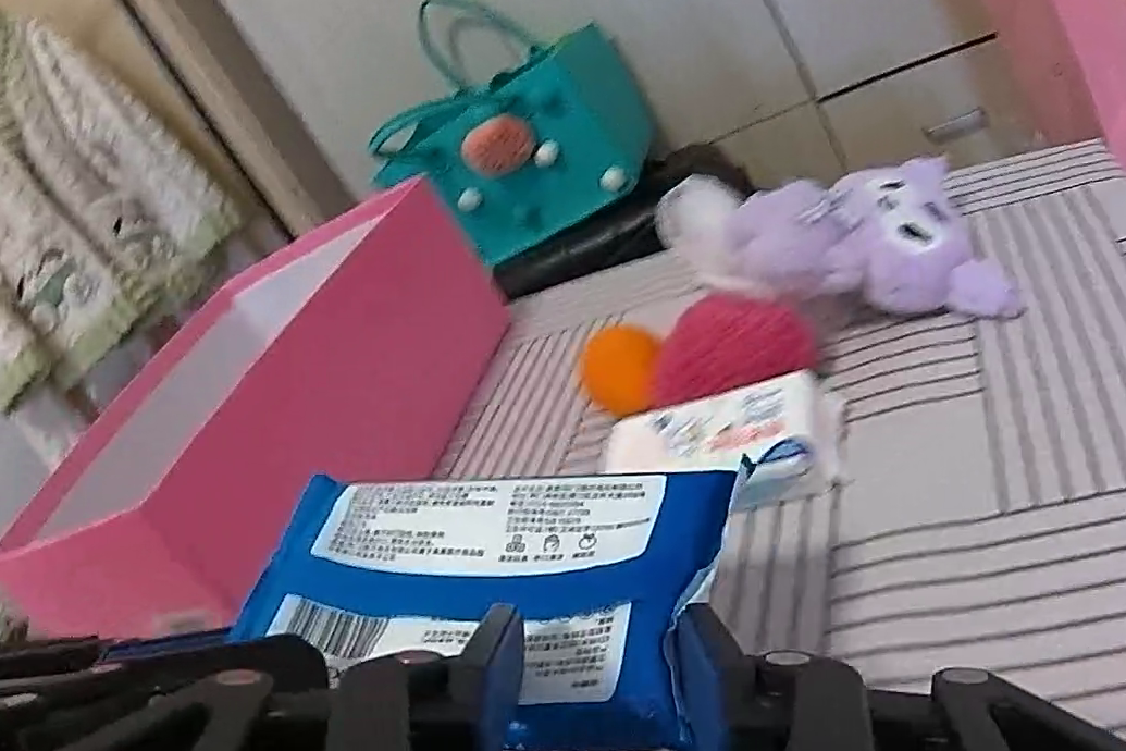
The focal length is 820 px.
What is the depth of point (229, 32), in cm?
121.5
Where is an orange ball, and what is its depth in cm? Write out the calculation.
Location: (619, 356)
Opposite edges: (610, 413), (625, 325)
Size in pixels = sqrt((625 - 610)^2 + (413 - 325)^2) = 89 px
Real size: about 3.7 cm
Depth = focal length * real size / size in pixels = 820 * 3.7 / 89 = 34.1 cm
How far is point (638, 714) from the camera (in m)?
0.146
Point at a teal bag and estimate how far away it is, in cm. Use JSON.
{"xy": [523, 155], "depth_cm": 94.0}
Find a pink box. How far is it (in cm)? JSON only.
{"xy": [342, 356], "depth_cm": 36.9}
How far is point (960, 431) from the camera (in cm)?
25.1
